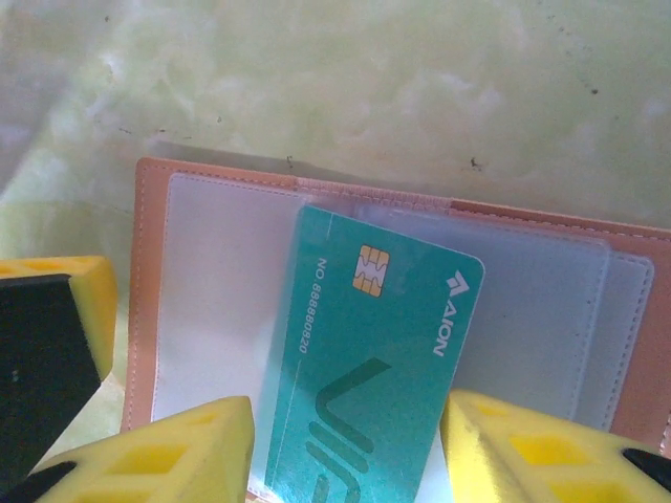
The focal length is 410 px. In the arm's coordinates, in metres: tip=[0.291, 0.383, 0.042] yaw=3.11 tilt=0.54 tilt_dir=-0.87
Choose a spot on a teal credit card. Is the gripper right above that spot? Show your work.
Teal credit card: at (373, 322)
Spot straight below the gripper: (354, 403)
Error right in the image ≈ 0.005 m
Error up in the image ≈ 0.020 m
Image right, in the arm's axes = (cos(yaw), sin(yaw)) = (cos(3.11), sin(3.11)) = (-1.000, 0.032)
Image up, in the arm's axes = (-sin(yaw), cos(yaw)) = (-0.032, -1.000)
Move = error right × image right + error up × image up = 0.005 × (-1.000, 0.032) + 0.020 × (-0.032, -1.000) = (-0.006, -0.020) m
Goal = tip + move = (0.291, 0.383) + (-0.006, -0.020) = (0.285, 0.363) m
Length of the move = √((-0.006)² + (-0.020)²) = 0.021 m
Lined up (within 0.02 m)? 0.021 ≥ 0.02, so no
